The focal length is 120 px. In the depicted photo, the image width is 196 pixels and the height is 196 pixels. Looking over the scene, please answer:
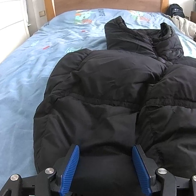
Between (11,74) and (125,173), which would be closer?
(125,173)

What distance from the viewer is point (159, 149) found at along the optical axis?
9.2cm

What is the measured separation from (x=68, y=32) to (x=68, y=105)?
29.06 inches

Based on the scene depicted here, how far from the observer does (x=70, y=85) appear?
15.0 centimetres

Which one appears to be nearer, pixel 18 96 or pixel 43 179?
pixel 43 179

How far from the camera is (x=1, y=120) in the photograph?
231 millimetres

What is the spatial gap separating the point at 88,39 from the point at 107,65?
0.451 meters

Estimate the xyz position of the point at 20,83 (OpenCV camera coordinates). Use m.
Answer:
(-0.241, -0.053, 0.326)

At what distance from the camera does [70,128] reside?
120 millimetres

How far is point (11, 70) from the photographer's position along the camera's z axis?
0.419m

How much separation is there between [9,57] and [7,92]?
43.0 cm

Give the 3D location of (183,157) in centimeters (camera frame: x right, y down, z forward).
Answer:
(7.1, 4.7, 7.5)

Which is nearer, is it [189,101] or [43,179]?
[43,179]

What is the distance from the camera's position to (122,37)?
340mm

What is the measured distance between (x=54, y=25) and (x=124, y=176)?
1.267 meters

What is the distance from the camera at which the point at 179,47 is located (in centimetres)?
33.6

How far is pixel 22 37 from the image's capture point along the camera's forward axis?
1.128 m
